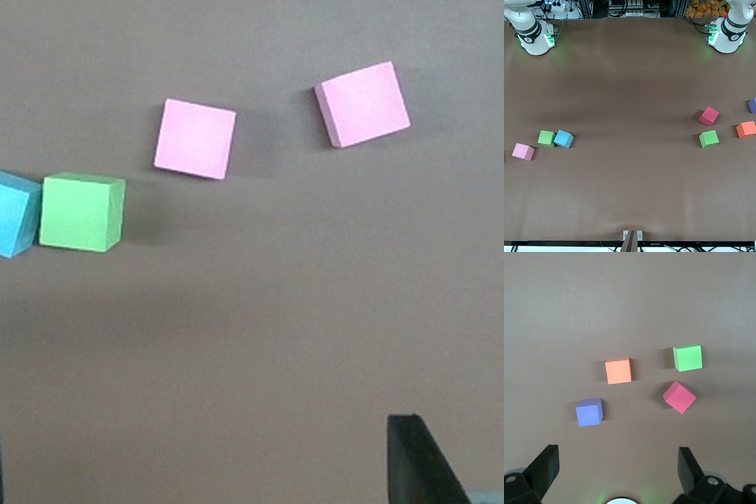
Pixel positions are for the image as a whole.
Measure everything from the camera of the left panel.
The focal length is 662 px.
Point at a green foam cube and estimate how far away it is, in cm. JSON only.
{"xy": [81, 212], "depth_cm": 57.2}
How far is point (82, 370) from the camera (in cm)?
65.1
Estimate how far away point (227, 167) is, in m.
0.631
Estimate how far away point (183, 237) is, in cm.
63.8
